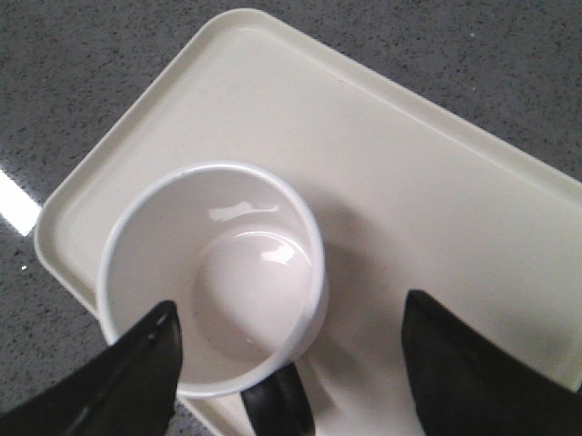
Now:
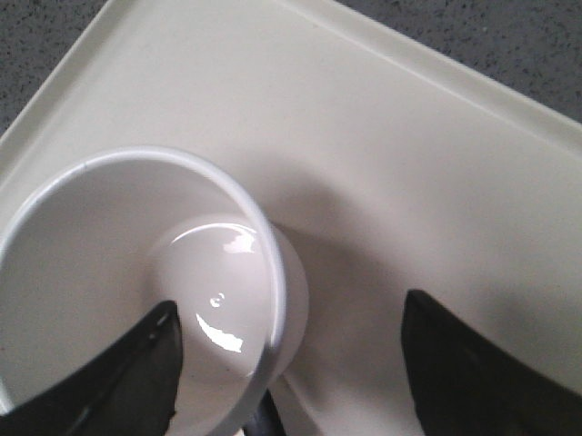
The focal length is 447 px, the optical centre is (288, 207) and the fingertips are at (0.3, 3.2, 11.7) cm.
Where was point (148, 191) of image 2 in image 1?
[219, 195]
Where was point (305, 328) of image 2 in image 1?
[324, 319]
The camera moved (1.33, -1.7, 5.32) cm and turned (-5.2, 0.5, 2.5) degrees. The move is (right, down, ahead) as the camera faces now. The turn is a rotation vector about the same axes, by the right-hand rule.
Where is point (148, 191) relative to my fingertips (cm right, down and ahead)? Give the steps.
In image 1: (219, 195)
Lens distortion: small
With the camera's turn undone = (219, 195) rotated by (5.2, -0.5, -2.5) degrees = (213, 157)
Disparity in x = 213 - 148 = 65 px
Pixels from centre = 213 - 288 = -75 px
Depth = (focal length * move right - pixels from centre * move ahead) / disparity = (447 * 1.33 - (-75) * 5.32) / 65 = (594.51 - (-399)) / 65 = 993.51 / 65 = 15.3 cm
Right of the camera = (x - centre x) * depth / focal length = (148 - 288) * 15.3 / 447 = -4.8 cm
Down from the camera = (y - centre y) * depth / focal length = (191 - 207) * 15.3 / 447 = -0.5 cm
Offset = (right, down, depth) - fingertips = (-4.8, -0.5, 15.3) - (0.3, 3.2, 11.7) = (-5.1, -3.7, 3.6) cm
Between the fingers? no
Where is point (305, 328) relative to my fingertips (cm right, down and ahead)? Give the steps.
In image 1: (324, 319)
Lens distortion: small
With the camera's turn undone = (324, 319) rotated by (5.2, -0.5, -2.5) degrees = (323, 275)
Disparity in y = 275 - 328 = -53 px
Pixels from centre = 275 - 207 = 68 px
Depth = (focal length * move down - pixels from centre * move ahead) / disparity = (447 * (-1.7) - 68 * 5.32) / (-53) = (-759.9 - 361.76) / (-53) = -1121.66 / (-53) = 21.2 cm
Right of the camera = (x - centre x) * depth / focal length = (305 - 288) * 21.2 / 447 = 0.8 cm
Down from the camera = (y - centre y) * depth / focal length = (328 - 207) * 21.2 / 447 = 5.7 cm
Offset = (right, down, depth) - fingertips = (0.8, 5.7, 21.2) - (0.3, 3.2, 11.7) = (0.5, 2.5, 9.5) cm
Between the fingers? no
